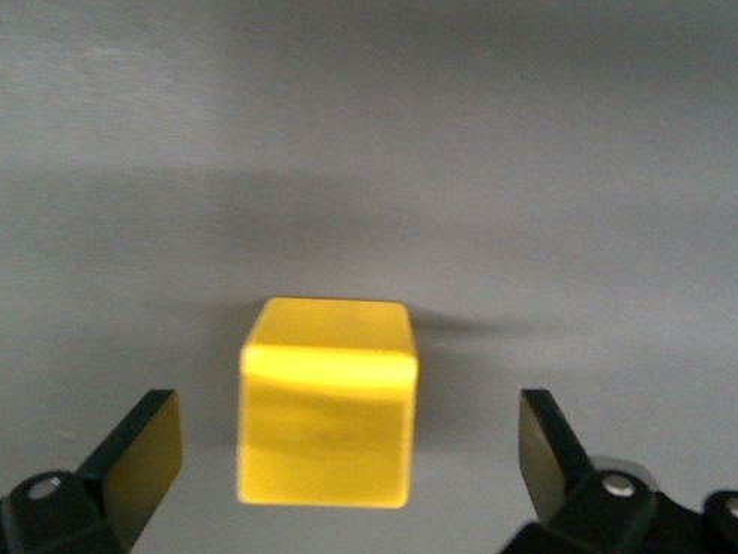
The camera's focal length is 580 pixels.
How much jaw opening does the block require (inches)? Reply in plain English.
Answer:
The block measures 2 inches across.
